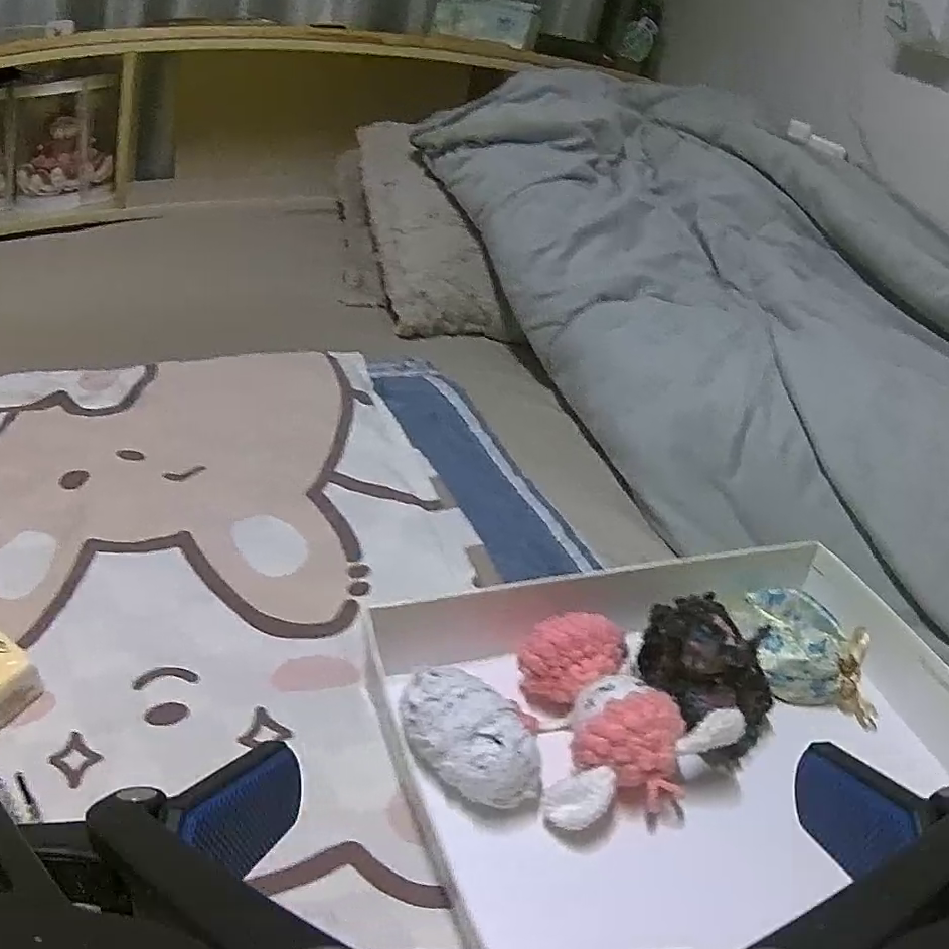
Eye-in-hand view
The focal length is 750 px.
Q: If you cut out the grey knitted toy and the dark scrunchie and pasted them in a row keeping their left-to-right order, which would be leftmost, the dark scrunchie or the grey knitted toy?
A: The grey knitted toy
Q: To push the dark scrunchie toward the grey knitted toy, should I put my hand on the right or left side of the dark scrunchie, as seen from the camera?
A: Right
